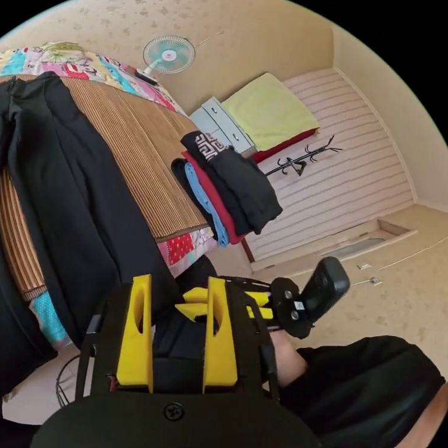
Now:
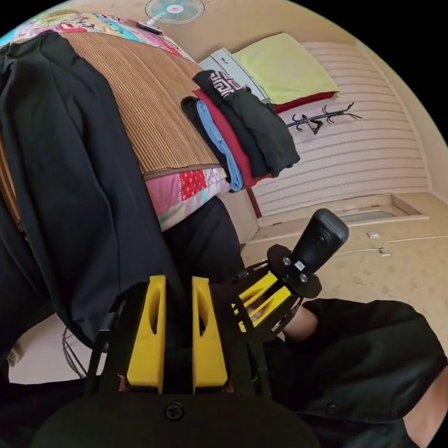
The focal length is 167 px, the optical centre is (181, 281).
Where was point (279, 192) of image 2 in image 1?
[271, 235]
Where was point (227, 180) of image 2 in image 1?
[215, 238]
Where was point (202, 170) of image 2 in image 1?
[189, 234]
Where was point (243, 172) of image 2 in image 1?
[229, 230]
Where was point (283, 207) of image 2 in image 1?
[275, 250]
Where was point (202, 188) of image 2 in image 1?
[190, 251]
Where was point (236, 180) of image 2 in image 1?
[222, 237]
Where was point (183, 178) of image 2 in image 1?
[171, 244]
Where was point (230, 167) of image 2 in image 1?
[217, 226]
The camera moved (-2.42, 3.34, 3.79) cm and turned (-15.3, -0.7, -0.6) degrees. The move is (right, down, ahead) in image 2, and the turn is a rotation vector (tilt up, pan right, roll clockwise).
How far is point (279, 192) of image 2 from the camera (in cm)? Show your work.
Match in image 1: (271, 235)
Lens distortion: too large to triangulate
Depth: about 211.5 cm
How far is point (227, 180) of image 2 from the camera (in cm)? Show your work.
Match in image 1: (215, 238)
Lens distortion: too large to triangulate
Depth: about 49.8 cm
